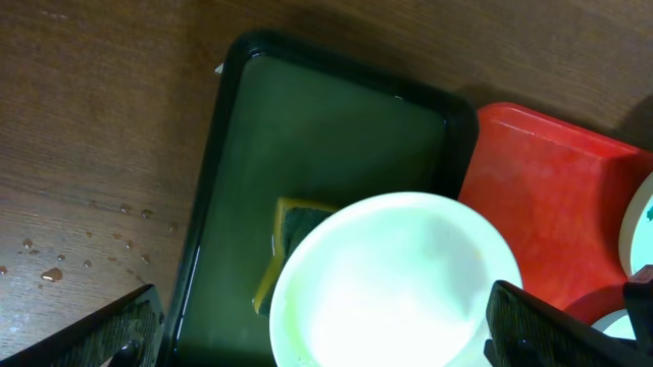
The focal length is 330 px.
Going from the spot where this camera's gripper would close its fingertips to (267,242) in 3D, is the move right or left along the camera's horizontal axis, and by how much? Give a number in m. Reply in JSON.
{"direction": "left", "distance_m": 0.048}

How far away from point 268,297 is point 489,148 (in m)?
0.230

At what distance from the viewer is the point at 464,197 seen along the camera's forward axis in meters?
0.300

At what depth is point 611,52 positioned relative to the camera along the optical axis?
31.1 cm

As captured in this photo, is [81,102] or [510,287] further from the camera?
[81,102]

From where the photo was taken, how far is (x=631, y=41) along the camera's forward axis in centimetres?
31.3

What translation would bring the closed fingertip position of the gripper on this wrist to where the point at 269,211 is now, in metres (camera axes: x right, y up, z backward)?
(-0.046, 0.012, -0.171)

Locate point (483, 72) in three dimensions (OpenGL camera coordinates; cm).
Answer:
(13.6, 9.8, -28.8)

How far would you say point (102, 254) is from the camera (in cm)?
24.9

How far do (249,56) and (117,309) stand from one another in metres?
0.204

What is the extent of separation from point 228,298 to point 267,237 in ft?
0.198

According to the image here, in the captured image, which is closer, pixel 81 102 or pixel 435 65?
pixel 81 102

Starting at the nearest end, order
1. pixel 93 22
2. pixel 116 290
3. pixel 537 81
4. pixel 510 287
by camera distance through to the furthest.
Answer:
pixel 510 287, pixel 93 22, pixel 116 290, pixel 537 81

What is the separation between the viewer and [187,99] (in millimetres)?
245

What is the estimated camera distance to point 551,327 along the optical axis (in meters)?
0.068

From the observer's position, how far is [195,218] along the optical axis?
232 millimetres

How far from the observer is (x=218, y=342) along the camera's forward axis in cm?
27.5

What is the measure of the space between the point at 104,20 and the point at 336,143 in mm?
185

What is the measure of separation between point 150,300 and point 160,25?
8.52 inches

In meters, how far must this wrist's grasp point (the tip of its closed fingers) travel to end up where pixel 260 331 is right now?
0.215

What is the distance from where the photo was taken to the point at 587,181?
325mm

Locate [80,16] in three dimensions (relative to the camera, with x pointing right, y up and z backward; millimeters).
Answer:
(-170, 115, -224)

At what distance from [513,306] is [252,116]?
0.215 metres

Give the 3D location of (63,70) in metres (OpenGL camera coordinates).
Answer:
(-0.183, 0.079, -0.227)

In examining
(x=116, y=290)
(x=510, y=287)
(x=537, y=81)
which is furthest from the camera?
(x=537, y=81)

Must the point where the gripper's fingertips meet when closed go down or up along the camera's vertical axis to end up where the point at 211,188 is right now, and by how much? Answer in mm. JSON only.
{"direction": "up", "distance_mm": 31}

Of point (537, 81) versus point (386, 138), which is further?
point (537, 81)
